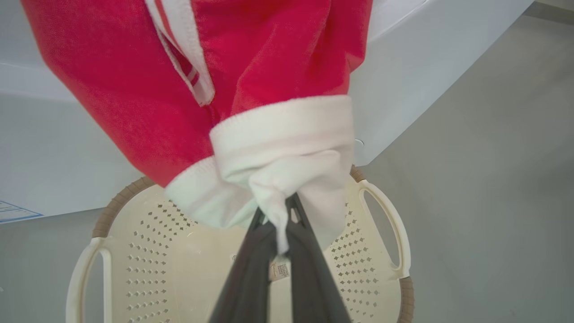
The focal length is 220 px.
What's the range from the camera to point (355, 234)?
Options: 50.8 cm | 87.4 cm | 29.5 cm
29.5 cm

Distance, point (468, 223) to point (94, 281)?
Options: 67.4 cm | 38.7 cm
67.4 cm

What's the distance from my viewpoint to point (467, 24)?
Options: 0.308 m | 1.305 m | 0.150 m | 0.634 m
0.150 m

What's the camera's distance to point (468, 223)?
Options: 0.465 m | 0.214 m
0.465 m

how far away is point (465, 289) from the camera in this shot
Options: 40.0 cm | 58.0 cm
40.0 cm

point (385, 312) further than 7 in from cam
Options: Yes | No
Yes

